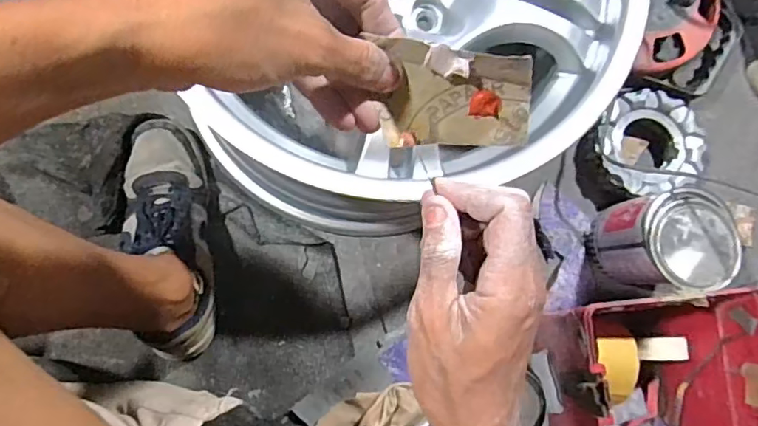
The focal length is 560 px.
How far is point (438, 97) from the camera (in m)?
0.273
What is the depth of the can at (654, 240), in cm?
65.1
